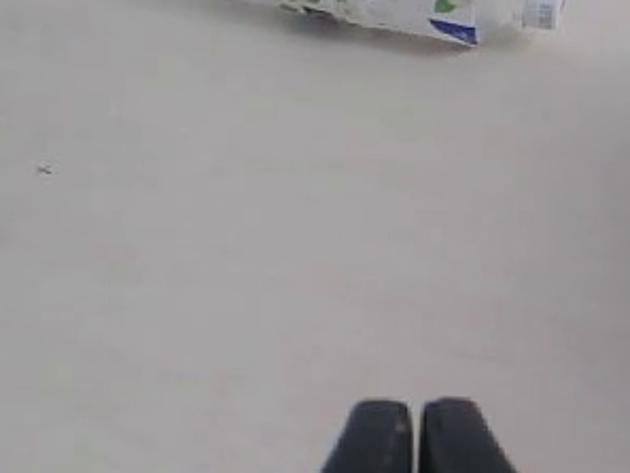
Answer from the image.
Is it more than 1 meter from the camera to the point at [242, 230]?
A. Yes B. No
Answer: B
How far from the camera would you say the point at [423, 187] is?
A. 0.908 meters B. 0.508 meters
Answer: B
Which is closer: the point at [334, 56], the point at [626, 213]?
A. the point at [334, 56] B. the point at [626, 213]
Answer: B
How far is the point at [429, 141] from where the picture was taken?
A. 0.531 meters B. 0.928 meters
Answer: A
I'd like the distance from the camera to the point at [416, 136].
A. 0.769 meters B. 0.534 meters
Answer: B
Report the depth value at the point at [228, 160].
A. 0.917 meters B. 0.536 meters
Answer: B
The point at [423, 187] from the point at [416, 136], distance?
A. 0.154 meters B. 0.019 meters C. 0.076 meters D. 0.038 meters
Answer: D
